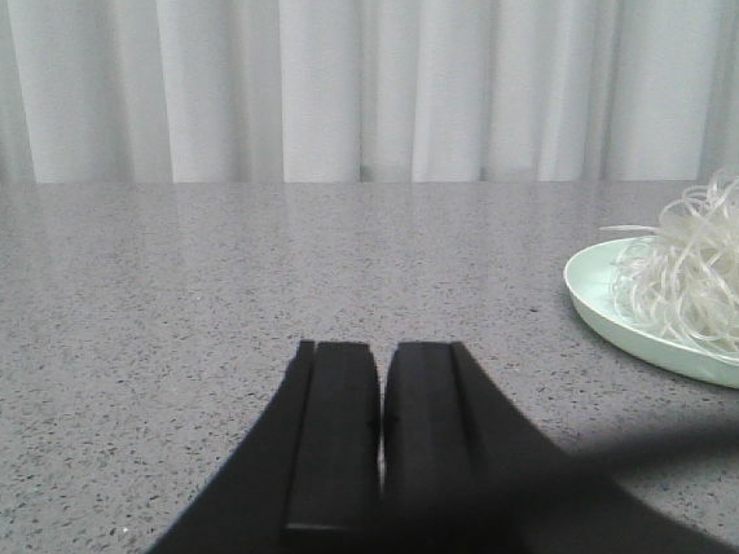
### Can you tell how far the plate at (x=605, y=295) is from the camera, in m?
0.401 metres

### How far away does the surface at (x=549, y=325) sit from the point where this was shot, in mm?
373 millimetres

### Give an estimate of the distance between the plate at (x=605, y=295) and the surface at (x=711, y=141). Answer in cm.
43.7 centimetres

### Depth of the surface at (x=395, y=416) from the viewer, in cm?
9.6 centimetres

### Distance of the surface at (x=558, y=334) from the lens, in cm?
36.2 centimetres

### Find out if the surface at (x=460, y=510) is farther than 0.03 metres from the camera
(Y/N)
Y

